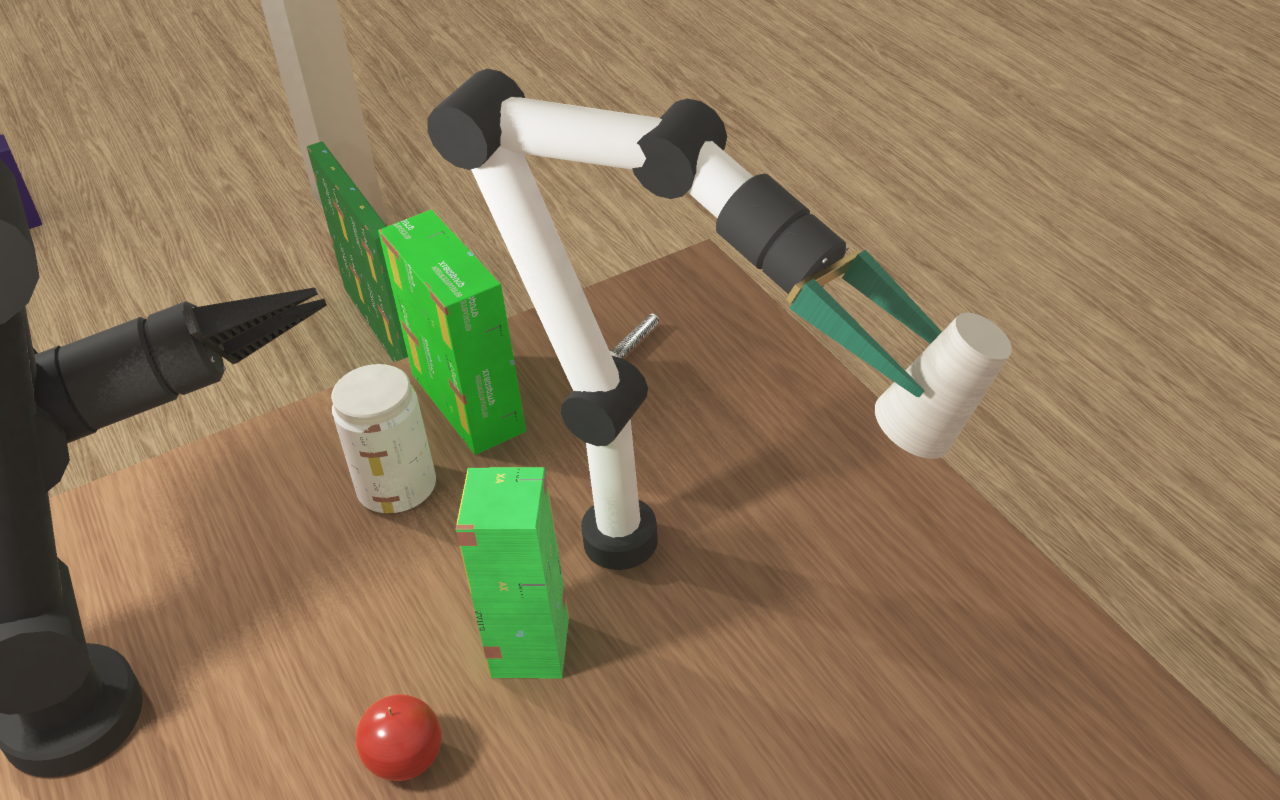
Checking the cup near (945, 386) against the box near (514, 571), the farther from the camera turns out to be the box.
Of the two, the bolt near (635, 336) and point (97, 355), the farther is the bolt near (635, 336).
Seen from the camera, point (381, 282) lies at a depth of 2.69 meters.
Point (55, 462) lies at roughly 1.10 meters from the camera.
